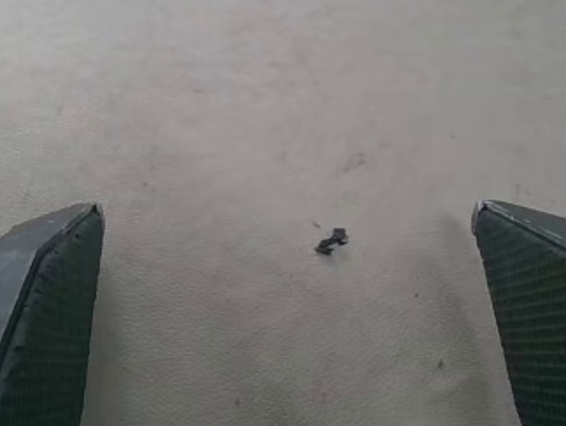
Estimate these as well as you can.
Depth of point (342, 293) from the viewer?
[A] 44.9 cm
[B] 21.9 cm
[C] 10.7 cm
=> [C] 10.7 cm
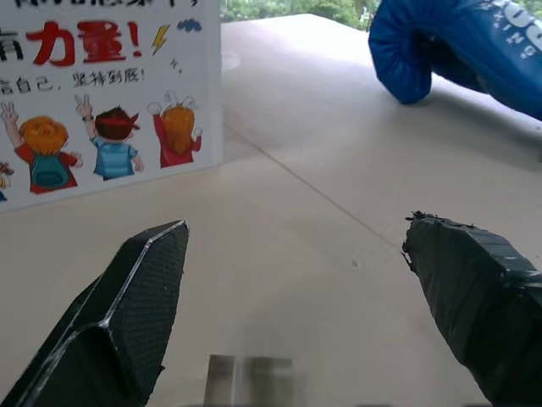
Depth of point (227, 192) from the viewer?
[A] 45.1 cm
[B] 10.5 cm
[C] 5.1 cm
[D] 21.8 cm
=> [D] 21.8 cm
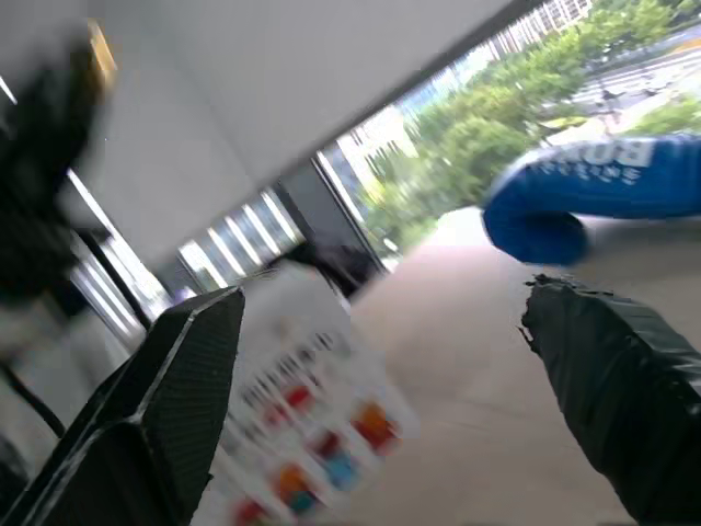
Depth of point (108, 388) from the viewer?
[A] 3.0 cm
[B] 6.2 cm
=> [B] 6.2 cm
